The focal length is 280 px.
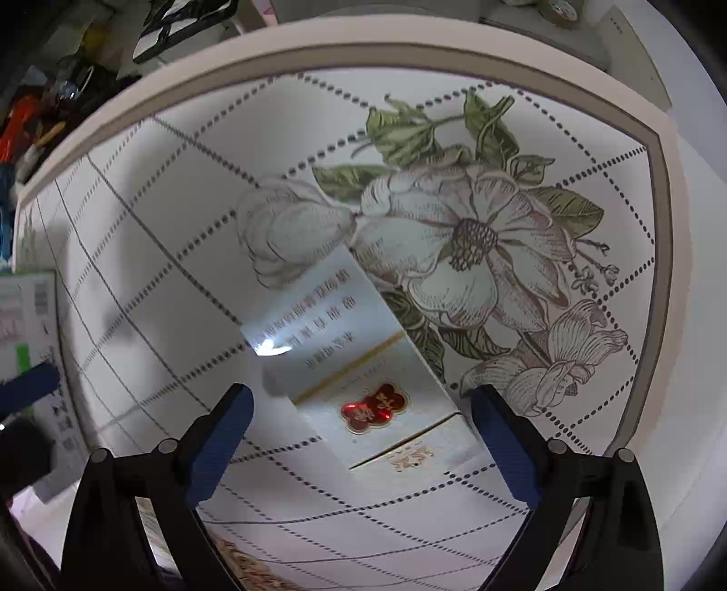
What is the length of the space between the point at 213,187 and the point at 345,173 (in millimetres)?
65

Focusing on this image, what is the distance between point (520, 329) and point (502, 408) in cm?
3.5

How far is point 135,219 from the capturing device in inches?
4.77

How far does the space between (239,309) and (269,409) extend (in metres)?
0.050

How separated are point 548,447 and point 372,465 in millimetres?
72

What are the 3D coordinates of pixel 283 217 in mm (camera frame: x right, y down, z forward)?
(-32, -38, 110)

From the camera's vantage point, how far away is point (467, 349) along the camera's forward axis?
108 mm

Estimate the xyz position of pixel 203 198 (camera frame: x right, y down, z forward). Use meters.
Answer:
(-0.077, -0.054, 0.113)

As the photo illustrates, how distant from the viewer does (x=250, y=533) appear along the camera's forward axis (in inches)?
5.96

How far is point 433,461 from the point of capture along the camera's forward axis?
10.3cm

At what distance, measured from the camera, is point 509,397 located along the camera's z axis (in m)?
0.109

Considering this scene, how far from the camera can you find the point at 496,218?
0.324 ft

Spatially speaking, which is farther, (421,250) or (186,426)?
(186,426)

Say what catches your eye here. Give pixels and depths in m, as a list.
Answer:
- tabletop [150, 255]: 0.123 m
- flat white packet [364, 378]: 0.103 m

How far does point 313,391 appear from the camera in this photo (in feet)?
0.351

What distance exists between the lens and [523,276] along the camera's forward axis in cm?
10.1
